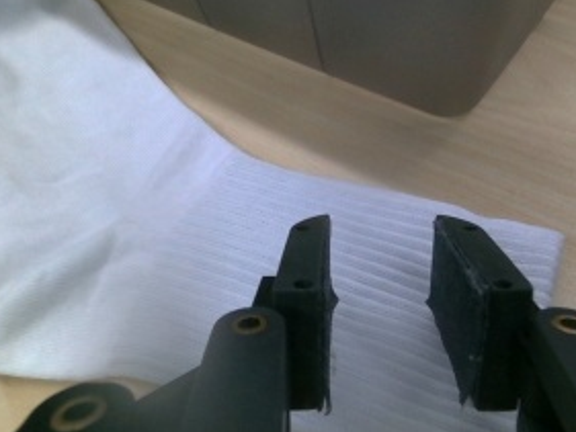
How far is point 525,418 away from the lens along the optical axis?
0.065 metres

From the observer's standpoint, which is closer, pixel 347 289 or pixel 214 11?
pixel 347 289

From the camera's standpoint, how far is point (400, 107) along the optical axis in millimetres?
151

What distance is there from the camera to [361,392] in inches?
4.23

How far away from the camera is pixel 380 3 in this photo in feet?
0.399

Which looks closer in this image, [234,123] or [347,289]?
[347,289]

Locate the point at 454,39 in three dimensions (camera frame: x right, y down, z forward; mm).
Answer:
(46, -48, 118)

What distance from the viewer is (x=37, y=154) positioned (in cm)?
17.3

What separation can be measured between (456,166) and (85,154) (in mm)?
129

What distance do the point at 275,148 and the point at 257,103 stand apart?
23 millimetres

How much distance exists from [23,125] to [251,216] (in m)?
0.104

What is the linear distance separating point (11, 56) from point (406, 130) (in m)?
0.175

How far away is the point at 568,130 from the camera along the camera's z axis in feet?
0.444

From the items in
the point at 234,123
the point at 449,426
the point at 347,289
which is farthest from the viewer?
the point at 234,123

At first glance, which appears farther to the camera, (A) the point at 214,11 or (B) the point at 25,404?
(A) the point at 214,11

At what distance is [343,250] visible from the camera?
0.422 ft

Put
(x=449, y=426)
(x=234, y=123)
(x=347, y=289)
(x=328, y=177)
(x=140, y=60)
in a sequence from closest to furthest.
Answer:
(x=449, y=426)
(x=347, y=289)
(x=328, y=177)
(x=234, y=123)
(x=140, y=60)

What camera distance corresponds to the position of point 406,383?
0.106m

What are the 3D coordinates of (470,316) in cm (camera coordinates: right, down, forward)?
(3.1, 1.7, 7.3)

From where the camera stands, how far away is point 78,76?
0.635 ft

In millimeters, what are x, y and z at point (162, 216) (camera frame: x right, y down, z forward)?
(-39, 0, 148)

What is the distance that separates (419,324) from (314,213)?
0.150ft

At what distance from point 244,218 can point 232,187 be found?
0.013 metres
